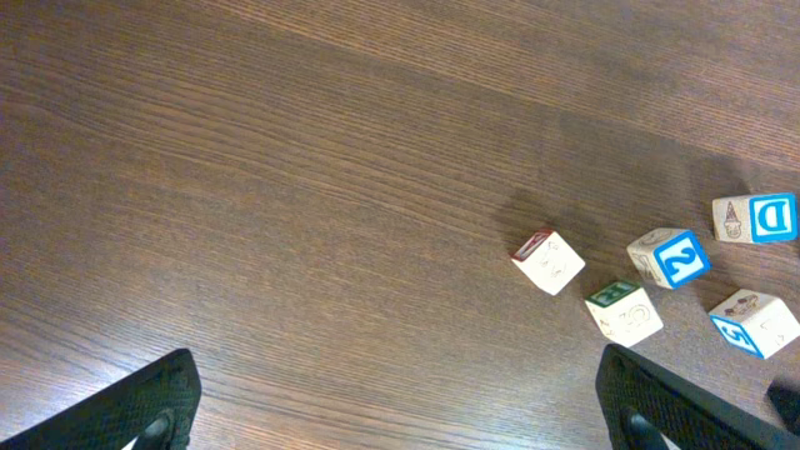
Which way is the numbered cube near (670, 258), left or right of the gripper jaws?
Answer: right
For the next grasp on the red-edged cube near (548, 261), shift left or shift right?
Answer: right
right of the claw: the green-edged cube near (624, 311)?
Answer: yes
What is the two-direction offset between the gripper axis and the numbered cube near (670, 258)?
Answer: right: 177 mm, down: 62 mm
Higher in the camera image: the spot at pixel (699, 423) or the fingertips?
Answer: the fingertips
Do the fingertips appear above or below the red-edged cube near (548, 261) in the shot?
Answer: below
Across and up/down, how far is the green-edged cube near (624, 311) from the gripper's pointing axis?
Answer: right: 147 mm, down: 95 mm
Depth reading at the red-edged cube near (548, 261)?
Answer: 263 mm
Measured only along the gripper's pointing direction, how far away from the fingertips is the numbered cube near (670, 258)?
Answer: 157 mm
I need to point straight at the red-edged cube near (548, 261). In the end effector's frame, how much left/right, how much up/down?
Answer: right: 96 mm, down: 64 mm
